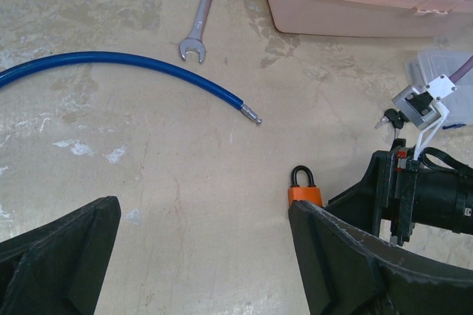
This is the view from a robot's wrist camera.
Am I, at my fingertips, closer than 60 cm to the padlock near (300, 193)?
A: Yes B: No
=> A: Yes
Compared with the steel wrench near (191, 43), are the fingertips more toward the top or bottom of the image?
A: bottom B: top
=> A: bottom
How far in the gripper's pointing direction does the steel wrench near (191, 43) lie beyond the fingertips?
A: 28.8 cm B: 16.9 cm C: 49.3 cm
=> A: 28.8 cm
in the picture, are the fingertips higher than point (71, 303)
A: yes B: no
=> A: yes
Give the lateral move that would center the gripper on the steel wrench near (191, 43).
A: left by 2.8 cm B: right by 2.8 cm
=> A: left by 2.8 cm
